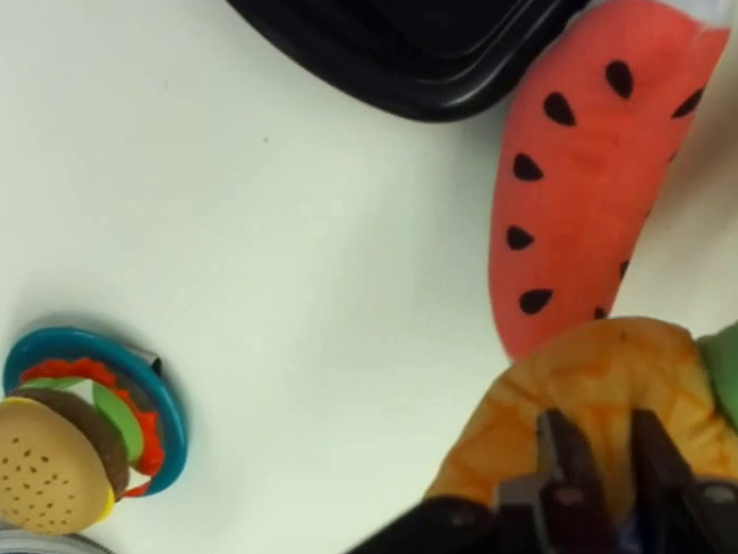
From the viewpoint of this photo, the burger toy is 33.7 centimeters away.
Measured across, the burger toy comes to 8.7 centimeters.
